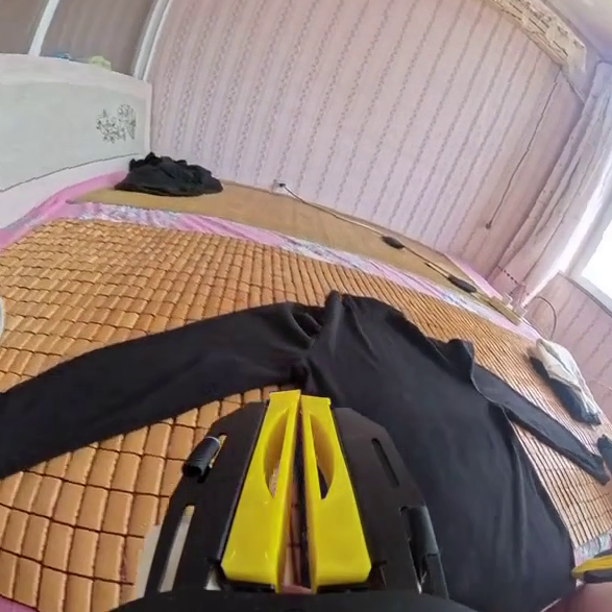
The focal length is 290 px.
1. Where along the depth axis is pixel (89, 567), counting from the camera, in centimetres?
about 12.6 cm
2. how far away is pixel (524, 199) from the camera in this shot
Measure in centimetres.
about 188.1 cm
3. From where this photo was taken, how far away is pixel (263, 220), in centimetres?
about 108.7 cm
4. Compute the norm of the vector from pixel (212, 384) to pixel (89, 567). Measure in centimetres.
about 23.1 cm
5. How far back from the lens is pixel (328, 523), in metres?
about 0.058 m
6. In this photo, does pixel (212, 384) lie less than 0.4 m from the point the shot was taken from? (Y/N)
Y
